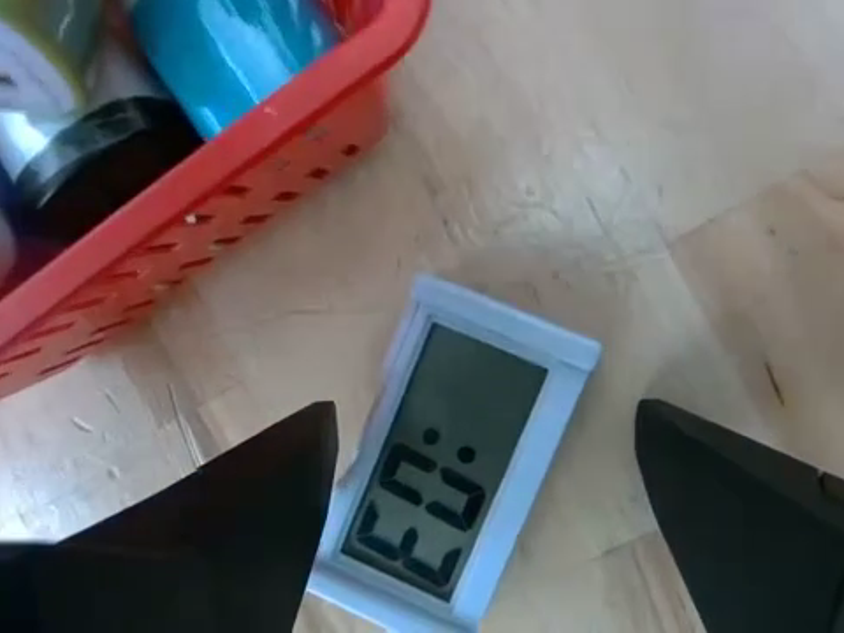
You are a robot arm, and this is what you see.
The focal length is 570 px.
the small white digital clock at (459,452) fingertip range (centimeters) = 2.3
